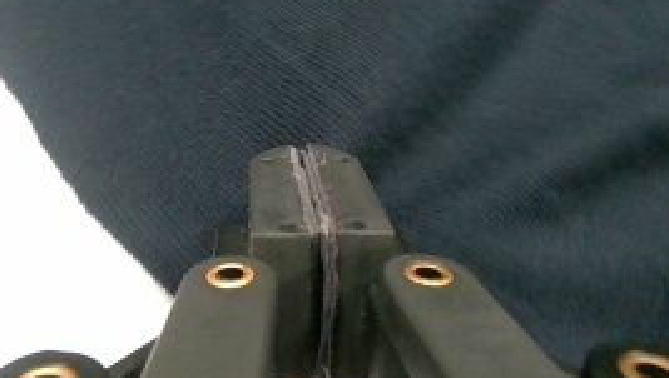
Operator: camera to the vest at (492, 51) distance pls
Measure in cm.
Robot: Approx. 18.7 centimeters.
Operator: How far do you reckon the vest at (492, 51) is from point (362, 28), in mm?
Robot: Approx. 45 millimeters.
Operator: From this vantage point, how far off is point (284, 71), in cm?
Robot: Approx. 15.9 centimeters.
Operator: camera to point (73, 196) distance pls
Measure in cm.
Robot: Approx. 12.6 centimeters.
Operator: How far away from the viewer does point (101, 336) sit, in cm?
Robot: Approx. 11.4 centimeters.
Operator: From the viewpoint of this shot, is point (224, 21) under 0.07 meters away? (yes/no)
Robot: No.
